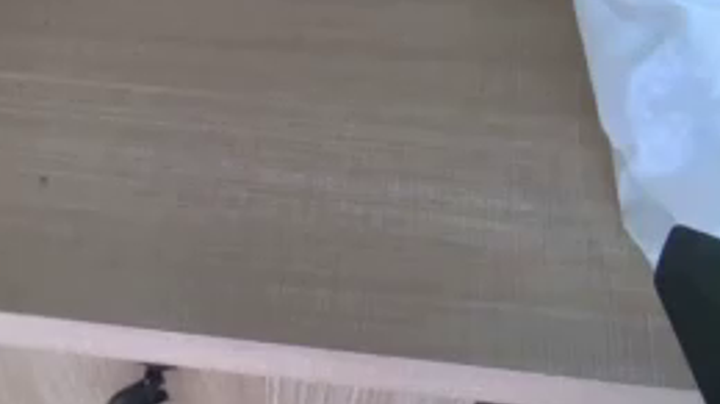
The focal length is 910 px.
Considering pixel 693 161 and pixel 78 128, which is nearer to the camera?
pixel 693 161

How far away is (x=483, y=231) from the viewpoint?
397 millimetres

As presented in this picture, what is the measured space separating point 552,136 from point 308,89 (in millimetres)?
113

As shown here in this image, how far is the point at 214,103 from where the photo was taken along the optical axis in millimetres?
429

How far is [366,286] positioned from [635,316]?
10.7 centimetres

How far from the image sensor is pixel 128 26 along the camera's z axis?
1.494 ft

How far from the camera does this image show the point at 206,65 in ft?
1.456

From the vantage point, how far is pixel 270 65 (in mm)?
447

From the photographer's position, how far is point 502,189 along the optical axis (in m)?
0.412

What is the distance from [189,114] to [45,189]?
76mm

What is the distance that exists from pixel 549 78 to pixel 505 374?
0.162 m

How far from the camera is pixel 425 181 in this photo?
410 mm

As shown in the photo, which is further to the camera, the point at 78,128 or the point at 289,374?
the point at 78,128

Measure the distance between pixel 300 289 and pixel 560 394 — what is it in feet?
0.363

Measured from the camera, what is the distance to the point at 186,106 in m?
0.426

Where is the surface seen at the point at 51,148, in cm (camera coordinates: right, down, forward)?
(-14.1, -2.5, 40.3)

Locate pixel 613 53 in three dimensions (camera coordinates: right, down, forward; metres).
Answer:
(0.096, -0.055, 0.377)

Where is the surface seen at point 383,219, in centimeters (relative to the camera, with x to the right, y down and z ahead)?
(0.9, 0.9, 39.5)

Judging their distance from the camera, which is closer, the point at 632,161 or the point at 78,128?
the point at 632,161

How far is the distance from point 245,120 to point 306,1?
0.088 meters

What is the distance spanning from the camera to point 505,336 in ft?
1.202
